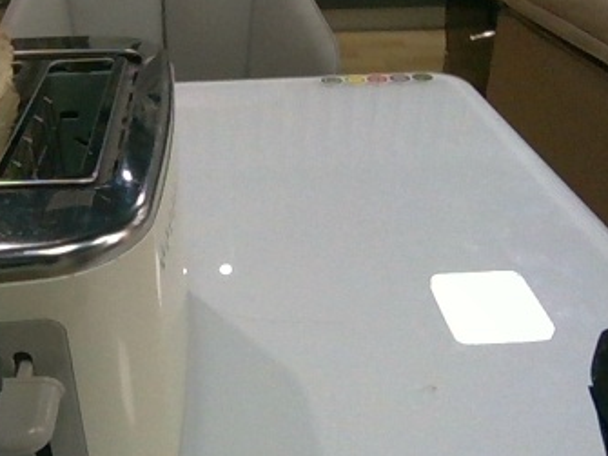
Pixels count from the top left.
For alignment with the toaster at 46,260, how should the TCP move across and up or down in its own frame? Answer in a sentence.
You'd move 6.5 centimetres left and 7.7 centimetres down.
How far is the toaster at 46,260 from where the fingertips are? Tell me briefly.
Something like 16.5 centimetres.
